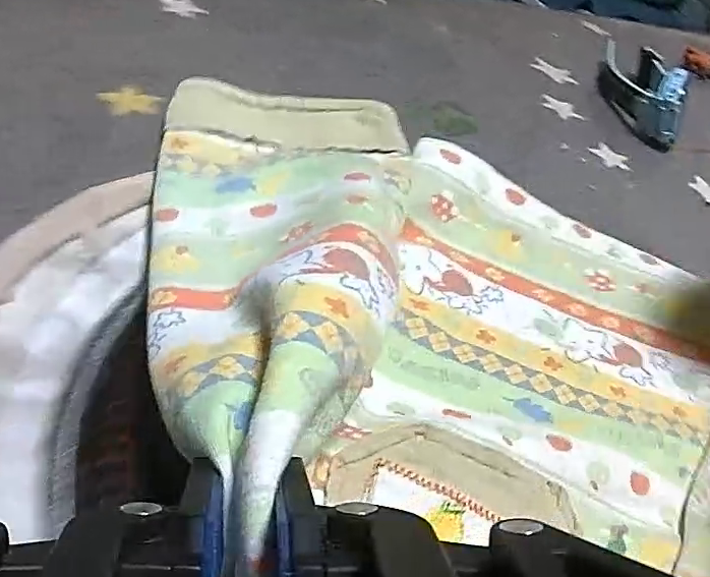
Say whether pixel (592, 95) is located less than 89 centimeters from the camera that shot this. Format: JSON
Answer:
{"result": true}
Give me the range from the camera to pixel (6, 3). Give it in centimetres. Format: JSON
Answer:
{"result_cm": 35.4}
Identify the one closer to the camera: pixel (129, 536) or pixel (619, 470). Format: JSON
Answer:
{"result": "pixel (129, 536)"}
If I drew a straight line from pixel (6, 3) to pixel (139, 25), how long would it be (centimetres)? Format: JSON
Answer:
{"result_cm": 7.6}
